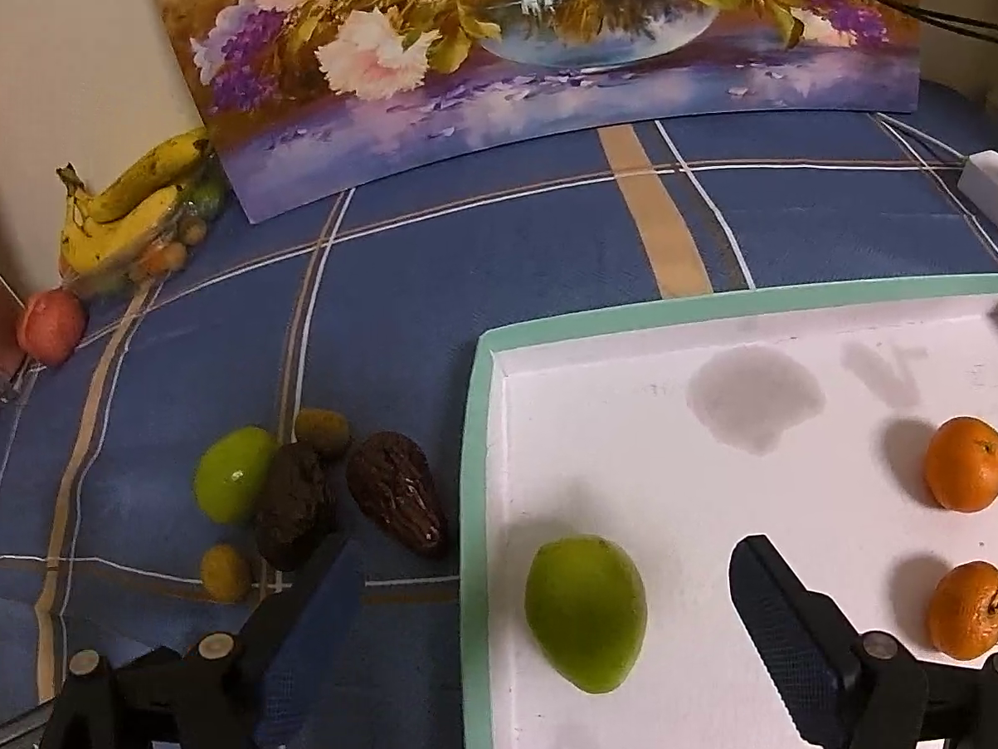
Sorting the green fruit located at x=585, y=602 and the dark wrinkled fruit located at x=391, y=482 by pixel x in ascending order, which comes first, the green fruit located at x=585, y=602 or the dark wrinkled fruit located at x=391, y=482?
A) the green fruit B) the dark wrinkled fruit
B
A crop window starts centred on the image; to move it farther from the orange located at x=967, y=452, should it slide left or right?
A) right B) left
B
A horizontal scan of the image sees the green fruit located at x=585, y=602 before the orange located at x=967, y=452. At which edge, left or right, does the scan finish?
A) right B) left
A
